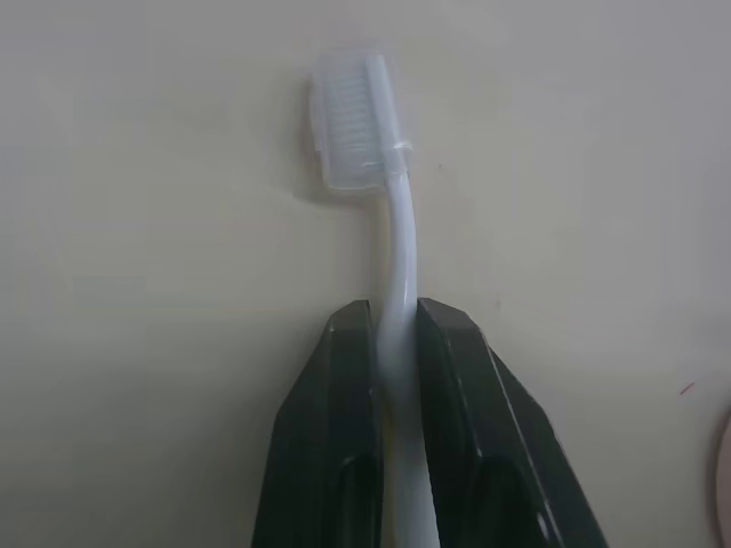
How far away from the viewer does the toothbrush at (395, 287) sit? Approximately 9.4 centimeters.
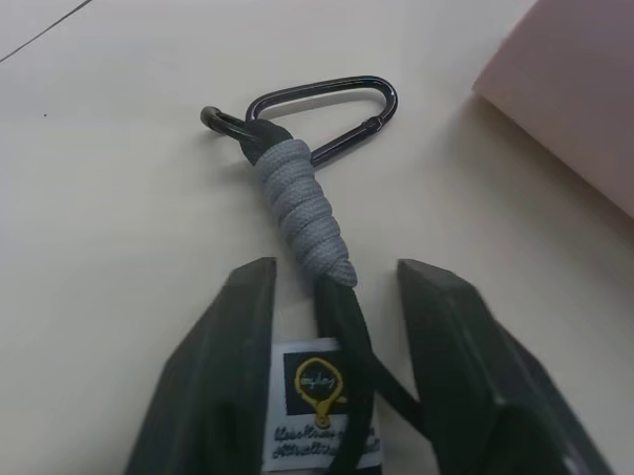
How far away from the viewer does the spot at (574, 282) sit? Approximately 10.4 centimeters.
